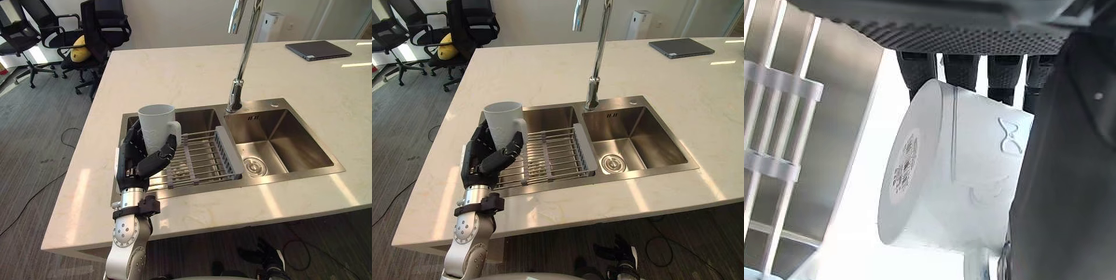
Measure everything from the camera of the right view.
the spot at (1019, 278) depth: 0.065 metres
camera range to the spot at (1115, 186): 0.044 metres
lens-to-cup near (953, 167) distance: 0.095 metres
depth of the spot at (969, 231): 0.096 metres
